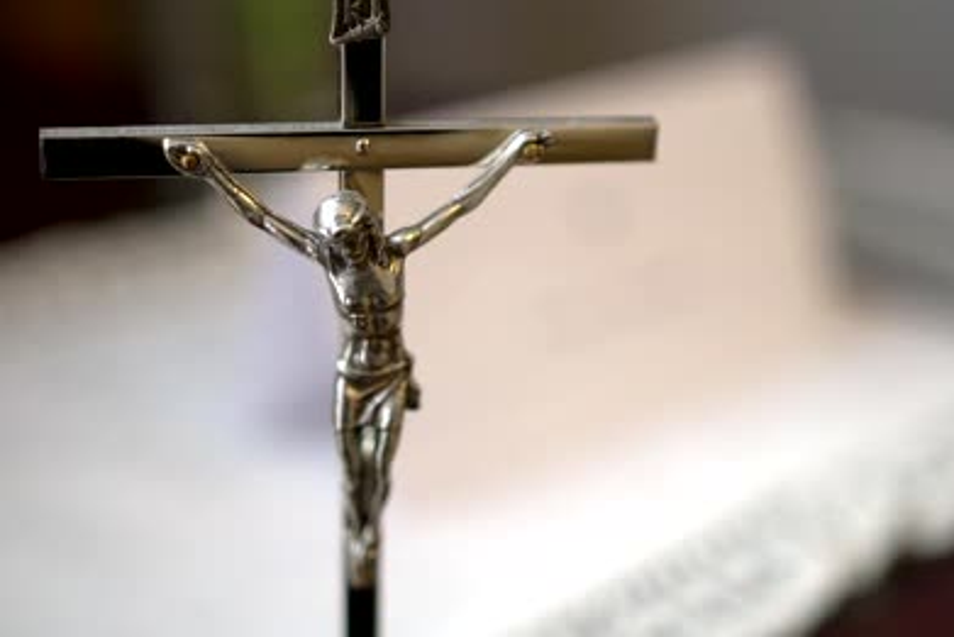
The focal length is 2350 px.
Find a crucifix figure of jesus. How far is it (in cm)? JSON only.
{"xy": [364, 316], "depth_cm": 38.9}
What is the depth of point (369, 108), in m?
0.396
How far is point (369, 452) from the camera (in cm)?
40.7
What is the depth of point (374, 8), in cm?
38.6
